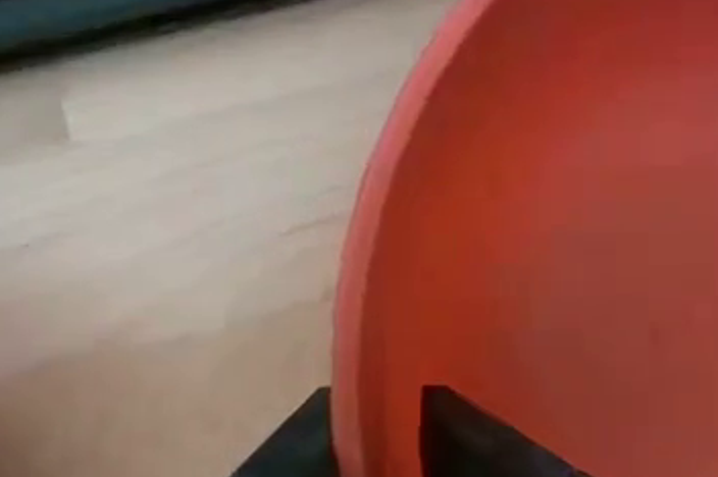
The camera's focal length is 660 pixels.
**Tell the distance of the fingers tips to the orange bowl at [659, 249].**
7.1 cm from the fingertips.

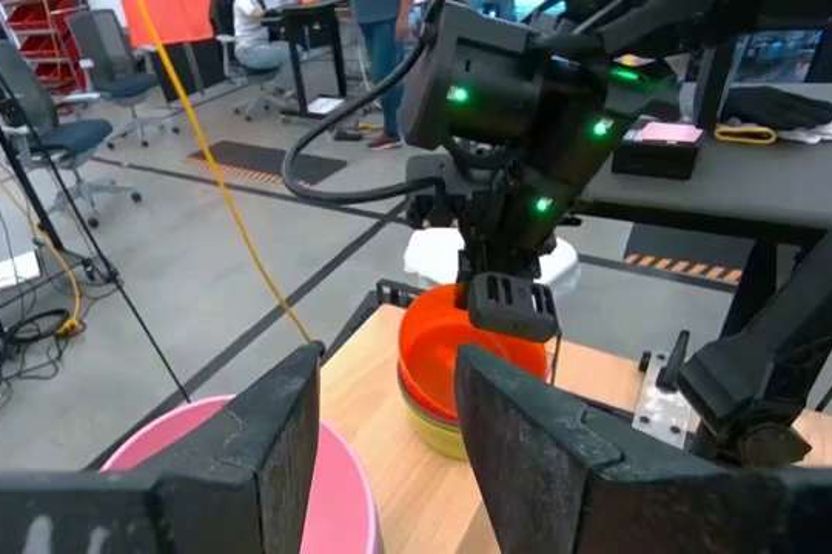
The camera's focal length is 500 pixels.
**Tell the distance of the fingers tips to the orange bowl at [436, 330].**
31.8 cm from the fingertips.

